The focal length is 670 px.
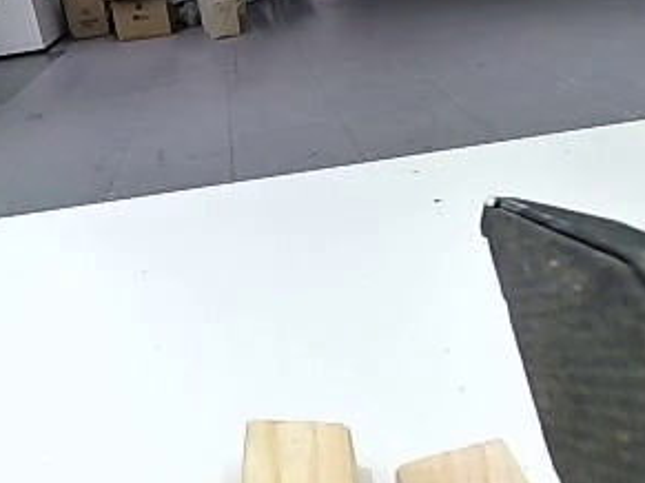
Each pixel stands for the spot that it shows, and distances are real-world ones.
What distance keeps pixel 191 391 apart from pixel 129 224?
17.9cm

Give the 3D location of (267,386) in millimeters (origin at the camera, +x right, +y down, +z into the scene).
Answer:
(-24, 60, 284)

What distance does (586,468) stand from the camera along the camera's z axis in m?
0.079

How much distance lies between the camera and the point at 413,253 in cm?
36.7

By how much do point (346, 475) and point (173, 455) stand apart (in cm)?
7.6

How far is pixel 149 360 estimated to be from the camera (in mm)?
306

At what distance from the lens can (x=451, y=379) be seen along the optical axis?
28.0cm

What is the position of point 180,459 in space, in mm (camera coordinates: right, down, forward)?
(-53, 80, 252)

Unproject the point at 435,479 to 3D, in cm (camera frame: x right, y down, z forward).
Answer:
(3.2, 6.9, 20.9)

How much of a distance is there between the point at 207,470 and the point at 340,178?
255mm

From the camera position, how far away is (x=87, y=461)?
0.255 meters

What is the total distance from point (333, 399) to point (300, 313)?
0.205ft

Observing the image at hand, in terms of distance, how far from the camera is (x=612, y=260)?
0.238 feet

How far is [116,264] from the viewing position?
389 millimetres

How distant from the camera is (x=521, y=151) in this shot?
47.0 cm

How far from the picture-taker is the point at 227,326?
32.4cm
